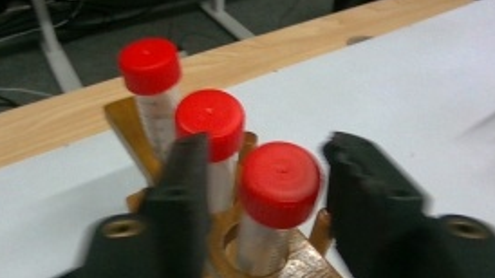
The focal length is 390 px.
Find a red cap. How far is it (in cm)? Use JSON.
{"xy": [210, 111], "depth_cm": 10.0}
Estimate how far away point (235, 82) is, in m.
0.398
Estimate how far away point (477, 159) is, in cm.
29.7
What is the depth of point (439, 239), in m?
0.065
